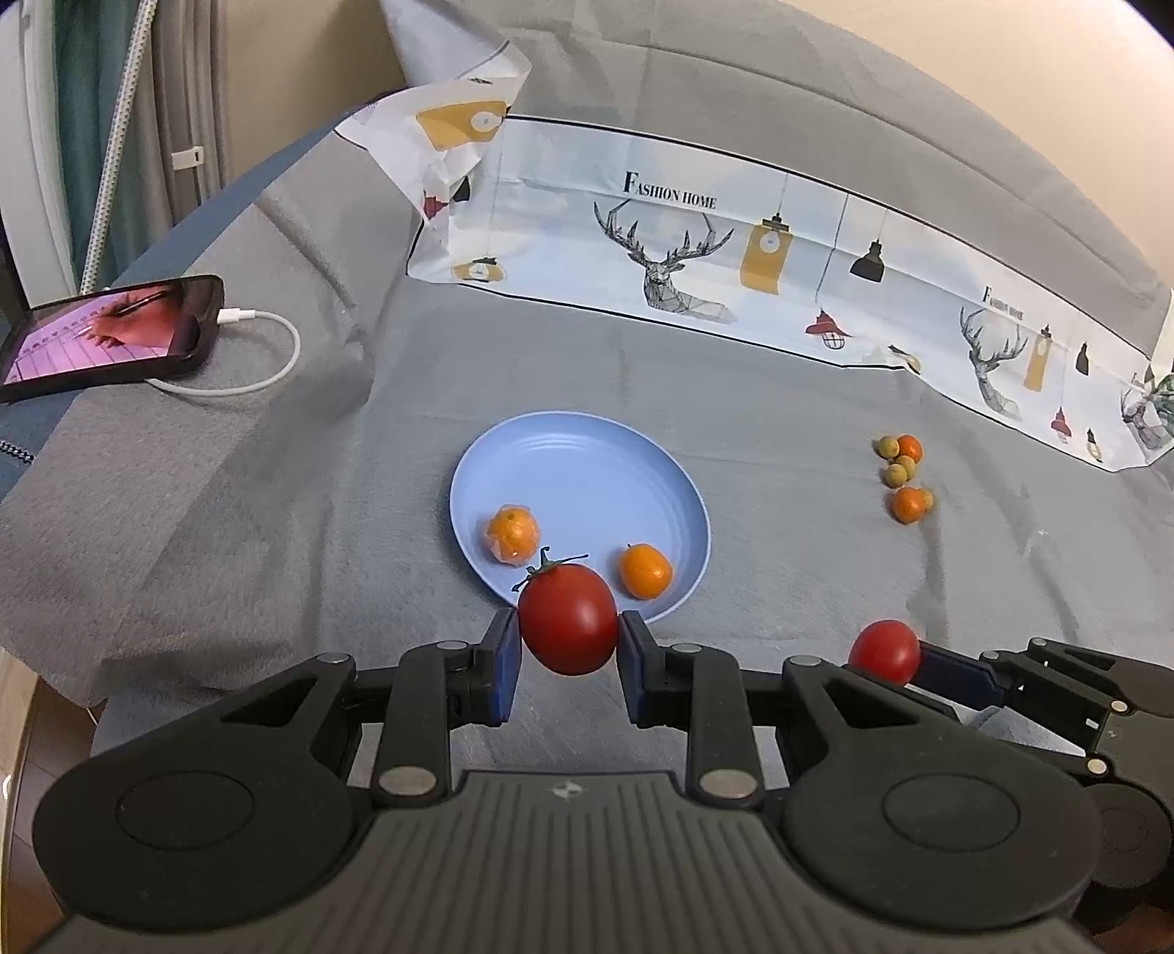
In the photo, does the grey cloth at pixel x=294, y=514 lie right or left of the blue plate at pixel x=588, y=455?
Left
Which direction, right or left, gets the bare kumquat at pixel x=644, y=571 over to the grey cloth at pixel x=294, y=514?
Left
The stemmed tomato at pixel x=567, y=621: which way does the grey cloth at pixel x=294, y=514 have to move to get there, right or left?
Right
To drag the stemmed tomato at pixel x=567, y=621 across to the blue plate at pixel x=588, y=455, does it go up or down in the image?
Up
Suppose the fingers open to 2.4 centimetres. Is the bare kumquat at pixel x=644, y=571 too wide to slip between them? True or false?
True
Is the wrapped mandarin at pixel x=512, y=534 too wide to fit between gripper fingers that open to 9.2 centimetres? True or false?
False
